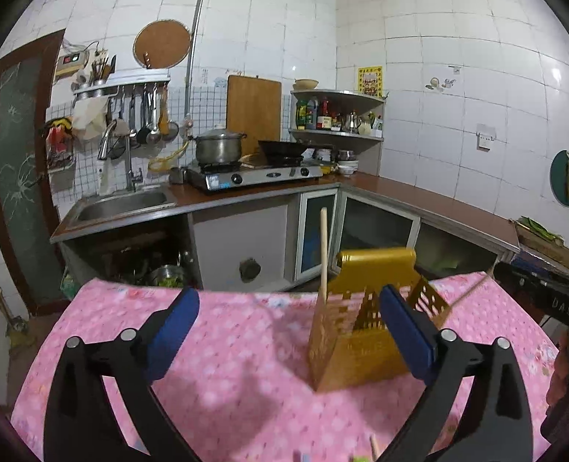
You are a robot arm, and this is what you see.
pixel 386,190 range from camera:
1.259 meters
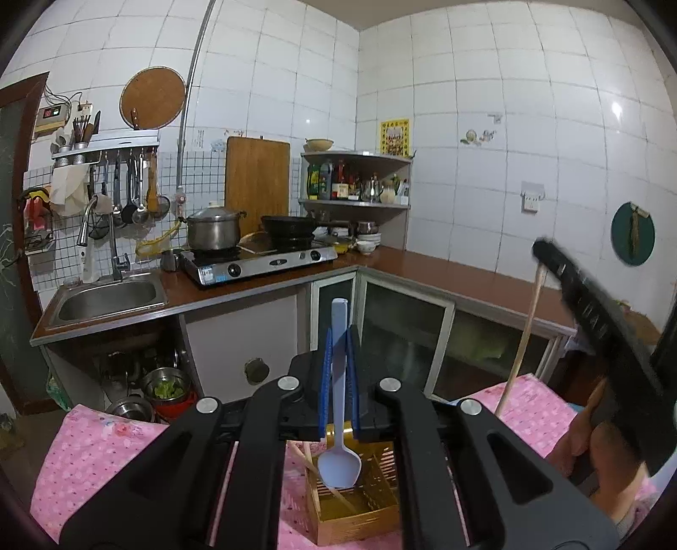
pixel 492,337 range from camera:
0.965 meters
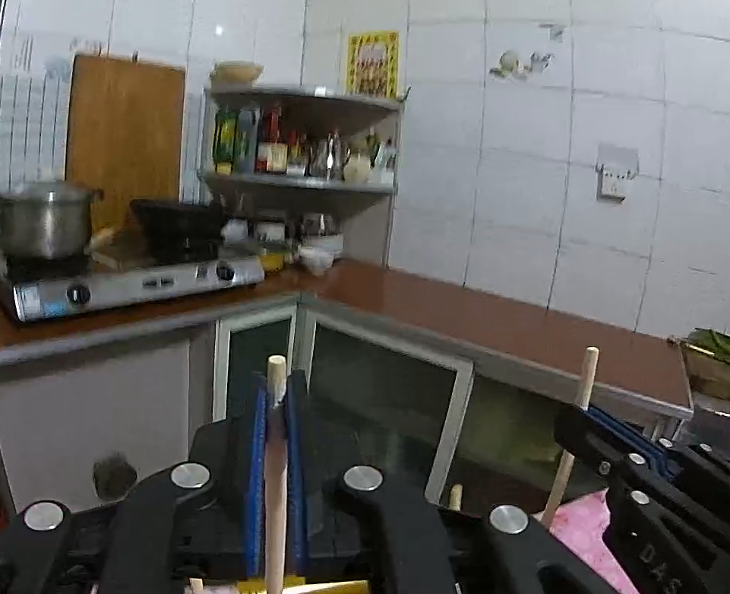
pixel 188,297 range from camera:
1.129 meters
